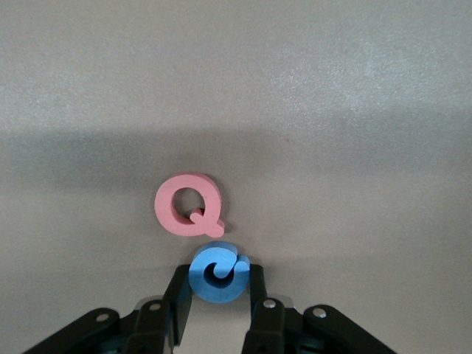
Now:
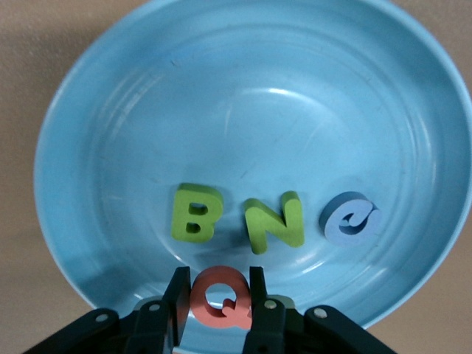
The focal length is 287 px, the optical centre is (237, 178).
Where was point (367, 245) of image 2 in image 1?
out of view
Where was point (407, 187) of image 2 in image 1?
out of view
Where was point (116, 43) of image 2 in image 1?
out of view
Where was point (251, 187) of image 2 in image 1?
out of view
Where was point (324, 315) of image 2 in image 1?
on the gripper
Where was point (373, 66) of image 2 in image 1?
out of view
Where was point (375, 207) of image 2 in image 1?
out of view
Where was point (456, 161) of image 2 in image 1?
out of view
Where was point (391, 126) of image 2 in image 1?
out of view
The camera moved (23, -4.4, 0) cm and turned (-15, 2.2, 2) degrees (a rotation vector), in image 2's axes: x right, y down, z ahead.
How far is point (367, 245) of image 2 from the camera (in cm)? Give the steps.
In image 1: out of view, so can't triangulate
Estimated depth ≈ 16.6 cm
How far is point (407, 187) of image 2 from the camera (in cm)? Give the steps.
In image 1: out of view, so can't triangulate
Estimated depth ≈ 14.9 cm
